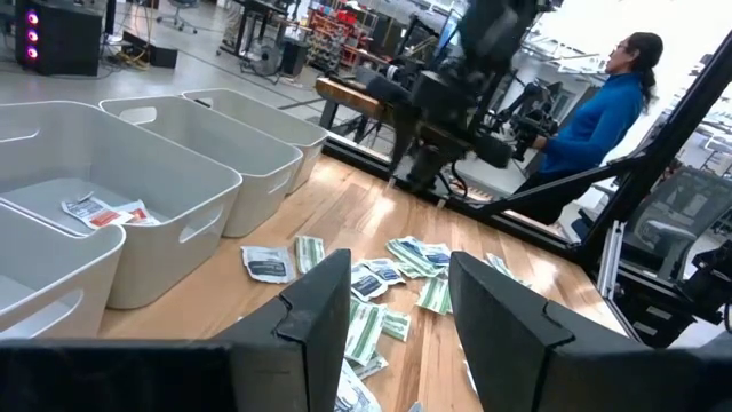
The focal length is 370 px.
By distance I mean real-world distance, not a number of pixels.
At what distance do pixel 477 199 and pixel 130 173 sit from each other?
59.2 cm

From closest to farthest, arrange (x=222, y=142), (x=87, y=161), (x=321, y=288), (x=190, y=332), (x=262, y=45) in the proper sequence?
1. (x=321, y=288)
2. (x=190, y=332)
3. (x=87, y=161)
4. (x=222, y=142)
5. (x=262, y=45)

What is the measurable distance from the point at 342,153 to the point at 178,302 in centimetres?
49.8

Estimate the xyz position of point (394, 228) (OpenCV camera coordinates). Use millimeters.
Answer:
(38, 25, 571)

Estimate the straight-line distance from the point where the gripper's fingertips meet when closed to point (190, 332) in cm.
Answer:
23.3

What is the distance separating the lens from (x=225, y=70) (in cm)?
362.1

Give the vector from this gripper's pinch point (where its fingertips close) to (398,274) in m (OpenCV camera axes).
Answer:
(0.026, 0.057, 0.345)

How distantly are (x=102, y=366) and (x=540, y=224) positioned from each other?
802mm

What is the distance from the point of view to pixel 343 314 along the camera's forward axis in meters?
0.091

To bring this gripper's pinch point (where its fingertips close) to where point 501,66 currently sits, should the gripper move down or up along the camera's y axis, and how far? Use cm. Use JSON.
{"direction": "up", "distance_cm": 16.4}

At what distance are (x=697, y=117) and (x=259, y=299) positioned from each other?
733 millimetres

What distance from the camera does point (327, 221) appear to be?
1.684 feet

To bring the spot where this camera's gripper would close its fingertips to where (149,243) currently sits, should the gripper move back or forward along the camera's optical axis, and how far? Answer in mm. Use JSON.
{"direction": "forward", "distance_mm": 143}

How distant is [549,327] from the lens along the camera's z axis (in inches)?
2.49

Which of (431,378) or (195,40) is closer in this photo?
(431,378)

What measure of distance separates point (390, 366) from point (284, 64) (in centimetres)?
383.4

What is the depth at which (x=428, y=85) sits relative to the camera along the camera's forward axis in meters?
0.385

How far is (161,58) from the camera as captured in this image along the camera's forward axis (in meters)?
3.189

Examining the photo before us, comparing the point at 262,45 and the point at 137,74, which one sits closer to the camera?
the point at 137,74

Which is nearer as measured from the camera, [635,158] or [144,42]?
[635,158]

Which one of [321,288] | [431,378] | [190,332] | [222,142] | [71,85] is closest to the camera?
[321,288]

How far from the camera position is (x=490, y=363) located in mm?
78

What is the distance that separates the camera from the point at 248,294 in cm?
33.6

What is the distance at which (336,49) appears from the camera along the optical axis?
3448 mm

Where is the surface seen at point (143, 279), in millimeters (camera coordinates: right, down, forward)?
(-165, 50, 269)

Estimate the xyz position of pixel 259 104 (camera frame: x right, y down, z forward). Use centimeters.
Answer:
(-17.9, -17.3, 59.8)

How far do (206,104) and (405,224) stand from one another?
14.23 inches
